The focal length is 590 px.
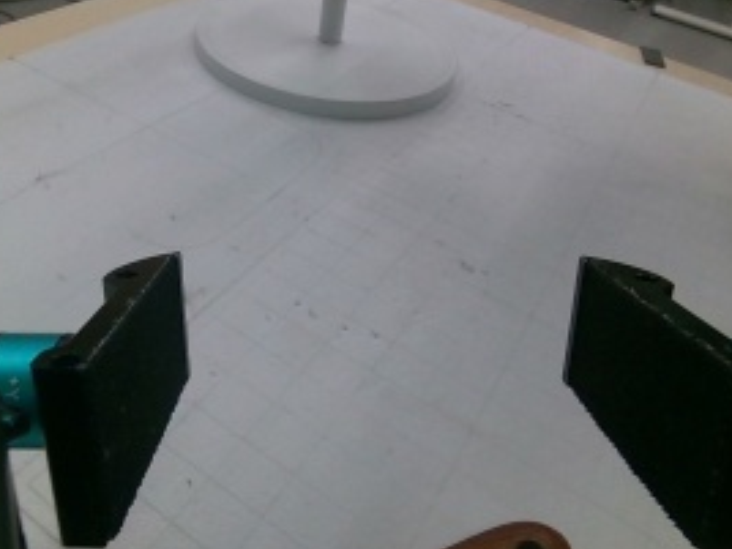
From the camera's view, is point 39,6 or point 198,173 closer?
point 198,173

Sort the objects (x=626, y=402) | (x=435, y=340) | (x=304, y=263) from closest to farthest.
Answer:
(x=626, y=402)
(x=435, y=340)
(x=304, y=263)

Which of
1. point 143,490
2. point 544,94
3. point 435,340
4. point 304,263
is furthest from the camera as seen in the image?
point 544,94

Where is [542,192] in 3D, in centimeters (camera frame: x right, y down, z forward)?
(11.1, -5.2, 38.4)

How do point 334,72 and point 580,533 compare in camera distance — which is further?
point 334,72

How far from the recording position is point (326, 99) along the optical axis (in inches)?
15.66

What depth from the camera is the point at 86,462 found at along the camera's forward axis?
0.224 ft

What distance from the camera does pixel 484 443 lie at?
9.59 inches

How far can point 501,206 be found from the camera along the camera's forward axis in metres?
0.37

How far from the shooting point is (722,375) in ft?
0.24

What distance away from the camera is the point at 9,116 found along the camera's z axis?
1.123ft

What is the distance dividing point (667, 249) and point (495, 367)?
16.1 cm

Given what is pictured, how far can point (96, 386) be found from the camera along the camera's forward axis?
6.9 cm

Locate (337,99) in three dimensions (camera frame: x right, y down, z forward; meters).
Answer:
(-0.020, -0.119, 0.400)

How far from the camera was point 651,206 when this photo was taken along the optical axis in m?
0.40

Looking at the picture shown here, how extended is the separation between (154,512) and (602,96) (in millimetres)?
470

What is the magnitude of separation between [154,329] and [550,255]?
286 mm

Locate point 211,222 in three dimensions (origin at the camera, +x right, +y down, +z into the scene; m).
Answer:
(-0.082, -0.027, 0.308)

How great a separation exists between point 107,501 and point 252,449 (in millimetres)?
156

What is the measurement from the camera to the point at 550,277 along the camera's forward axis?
325 millimetres

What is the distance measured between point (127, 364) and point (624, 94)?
534 mm

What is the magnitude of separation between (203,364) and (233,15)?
0.34 metres

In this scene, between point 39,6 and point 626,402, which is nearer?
point 626,402
